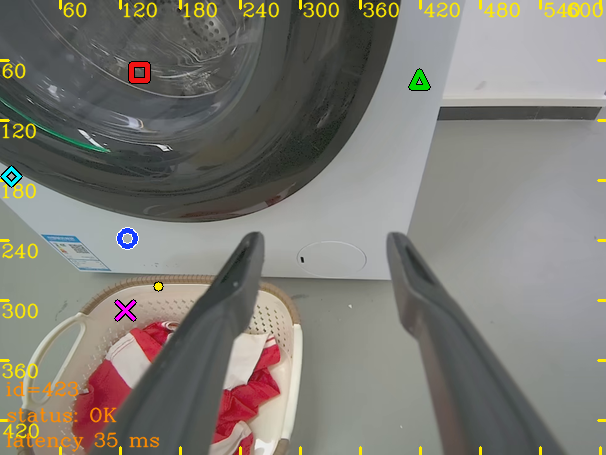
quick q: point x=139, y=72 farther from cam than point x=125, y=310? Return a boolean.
False

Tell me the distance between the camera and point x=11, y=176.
It's 0.440m away.

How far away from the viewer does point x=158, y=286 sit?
The depth is 0.464m.

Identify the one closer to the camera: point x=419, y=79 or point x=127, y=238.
Point x=419, y=79 is closer.

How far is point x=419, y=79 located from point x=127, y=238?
Around 0.494m, point to point.

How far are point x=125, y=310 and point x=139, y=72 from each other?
Close to 0.335m.

